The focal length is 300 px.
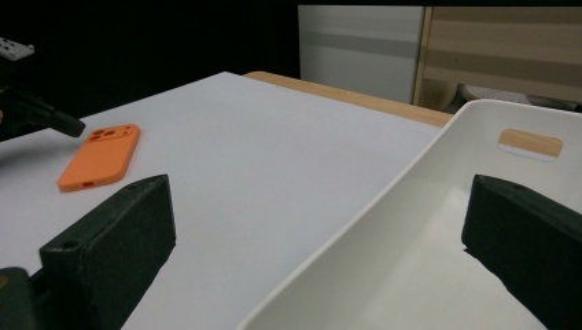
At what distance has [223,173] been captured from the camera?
36.0cm

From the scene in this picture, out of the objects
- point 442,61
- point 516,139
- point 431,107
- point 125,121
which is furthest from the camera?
point 431,107

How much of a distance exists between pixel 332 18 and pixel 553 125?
1.466 metres

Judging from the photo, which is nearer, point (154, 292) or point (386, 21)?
point (154, 292)

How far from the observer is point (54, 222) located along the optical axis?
31.0 centimetres

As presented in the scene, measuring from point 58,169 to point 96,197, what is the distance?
0.113 m

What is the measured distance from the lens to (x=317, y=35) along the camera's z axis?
159.5 cm

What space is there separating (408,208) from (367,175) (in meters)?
0.129

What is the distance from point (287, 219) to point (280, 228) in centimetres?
1.3

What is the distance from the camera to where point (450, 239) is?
24.5cm

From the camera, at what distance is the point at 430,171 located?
0.703 ft

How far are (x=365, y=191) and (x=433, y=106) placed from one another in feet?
5.121

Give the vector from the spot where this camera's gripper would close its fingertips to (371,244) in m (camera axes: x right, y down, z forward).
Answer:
(0.038, 0.037, 0.060)

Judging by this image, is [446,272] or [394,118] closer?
[446,272]

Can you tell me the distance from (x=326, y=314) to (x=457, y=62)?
1.426 m

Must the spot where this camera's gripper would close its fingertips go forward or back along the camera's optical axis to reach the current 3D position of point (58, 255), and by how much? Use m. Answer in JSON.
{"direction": "back", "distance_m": 0.057}

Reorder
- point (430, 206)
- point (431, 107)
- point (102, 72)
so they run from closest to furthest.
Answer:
point (430, 206) < point (102, 72) < point (431, 107)

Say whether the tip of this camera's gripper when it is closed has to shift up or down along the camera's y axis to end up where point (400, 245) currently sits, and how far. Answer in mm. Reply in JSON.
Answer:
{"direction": "down", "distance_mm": 51}

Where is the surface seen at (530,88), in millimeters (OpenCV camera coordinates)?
(925, -296, 1135)

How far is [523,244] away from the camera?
0.074m

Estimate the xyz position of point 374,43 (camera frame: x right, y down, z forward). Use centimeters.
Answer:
(41.2, -59.8, 145.2)

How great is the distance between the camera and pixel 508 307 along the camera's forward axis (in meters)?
0.195

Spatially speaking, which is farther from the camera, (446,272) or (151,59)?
(151,59)

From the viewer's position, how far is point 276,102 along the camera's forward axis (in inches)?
21.11

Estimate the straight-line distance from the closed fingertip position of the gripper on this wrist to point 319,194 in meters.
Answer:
0.202

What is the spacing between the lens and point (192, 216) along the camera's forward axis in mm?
300

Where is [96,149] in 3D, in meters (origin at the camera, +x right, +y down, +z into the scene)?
(-0.271, -0.023, 0.415)
